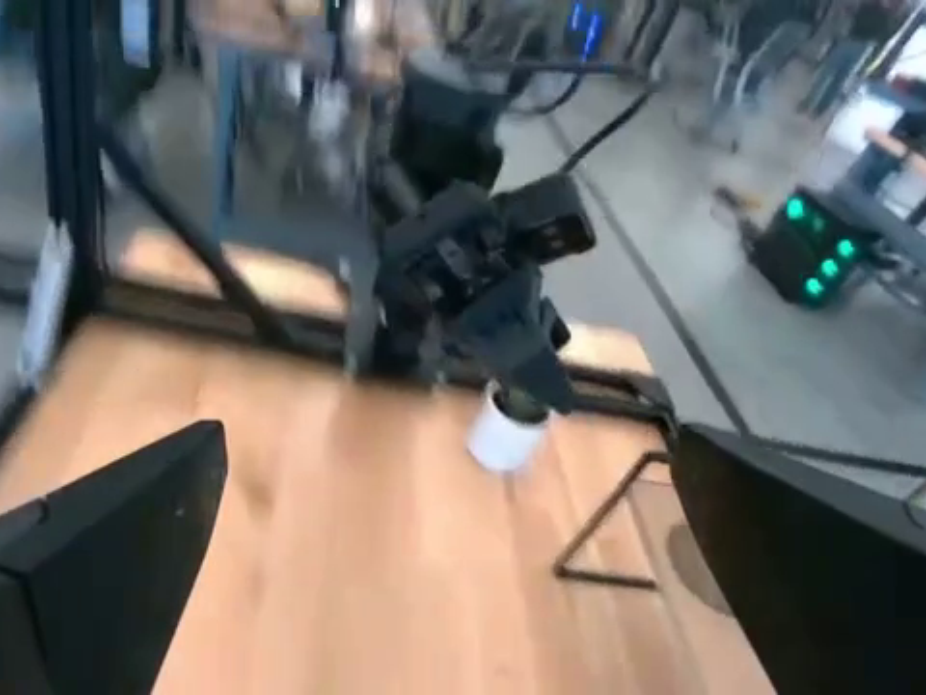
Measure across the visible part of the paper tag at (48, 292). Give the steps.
Actual span ~ 15.8 cm
Edge pixels: (29, 385), (62, 228)
Apparent span = sqrt((62 - 29)**2 + (385 - 228)**2) = 160 px
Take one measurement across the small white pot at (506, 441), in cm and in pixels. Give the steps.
Actual span ~ 7.0 cm
Edge pixels: (478, 420), (536, 449)
Apparent span = sqrt((536 - 478)**2 + (449 - 420)**2) = 65 px
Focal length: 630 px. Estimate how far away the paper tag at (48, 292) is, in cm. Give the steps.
Distance from the camera = focal length * actual span / apparent span = 630 * 15.8 / 160 = 62.2 cm
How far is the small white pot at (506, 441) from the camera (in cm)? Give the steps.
Distance from the camera = focal length * actual span / apparent span = 630 * 7.0 / 65 = 67.8 cm
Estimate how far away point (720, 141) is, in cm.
536.8
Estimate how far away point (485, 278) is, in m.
0.358
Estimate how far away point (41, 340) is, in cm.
61.2
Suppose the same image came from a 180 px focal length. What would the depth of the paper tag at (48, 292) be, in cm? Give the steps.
Distance from the camera = focal length * actual span / apparent span = 180 * 15.8 / 160 = 17.8 cm
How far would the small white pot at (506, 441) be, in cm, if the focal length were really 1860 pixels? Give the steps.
Distance from the camera = focal length * actual span / apparent span = 1860 * 7.0 / 65 = 200.3 cm
